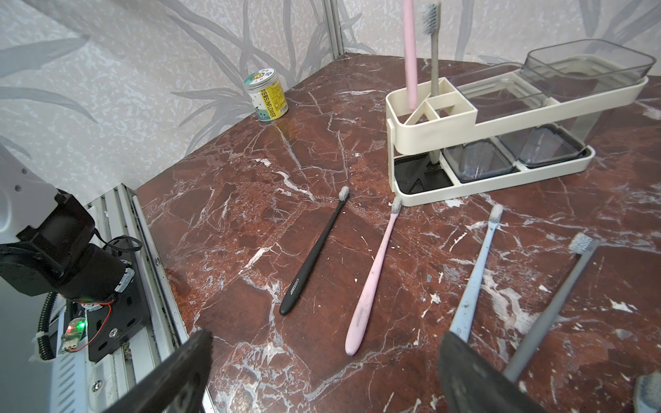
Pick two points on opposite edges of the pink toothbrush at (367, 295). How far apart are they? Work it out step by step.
Real size ≈ 18.5 cm
Endpoints: (349, 355), (398, 197)
Size in the image = √((398 − 349)² + (355 − 197)²) = 165 px
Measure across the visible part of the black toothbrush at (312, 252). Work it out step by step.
Real size ≈ 18.1 cm
Endpoints: (282, 315), (346, 186)
Size in the image = √((346 − 282)² + (315 − 186)²) = 144 px
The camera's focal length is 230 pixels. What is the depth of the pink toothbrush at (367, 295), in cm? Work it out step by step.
Distance = focal length × real size / size in the image = 230 × 18.5 / 165 = 25.8 cm
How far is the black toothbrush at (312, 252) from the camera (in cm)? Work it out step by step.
Distance = focal length × real size / size in the image = 230 × 18.1 / 144 = 28.9 cm
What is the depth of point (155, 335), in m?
0.288
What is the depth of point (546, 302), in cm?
21.0
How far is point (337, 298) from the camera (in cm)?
25.9
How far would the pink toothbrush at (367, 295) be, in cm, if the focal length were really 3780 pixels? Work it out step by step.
Distance = focal length × real size / size in the image = 3780 × 18.5 / 165 = 423.8 cm
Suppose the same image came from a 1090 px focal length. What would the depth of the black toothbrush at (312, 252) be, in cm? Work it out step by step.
Distance = focal length × real size / size in the image = 1090 × 18.1 / 144 = 137.0 cm
